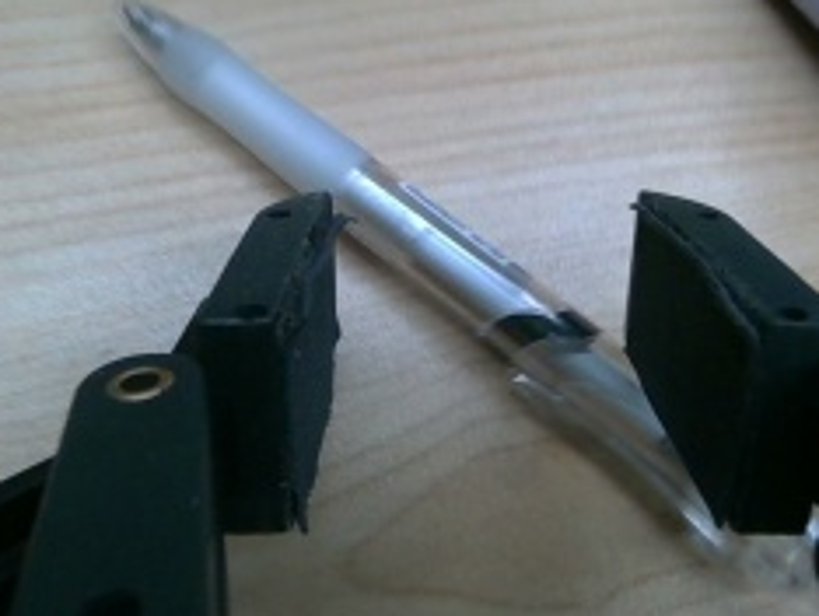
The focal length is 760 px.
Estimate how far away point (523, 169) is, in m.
0.14
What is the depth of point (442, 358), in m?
0.12
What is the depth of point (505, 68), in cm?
14.7
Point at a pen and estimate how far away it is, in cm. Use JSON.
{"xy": [582, 393], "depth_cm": 10.9}
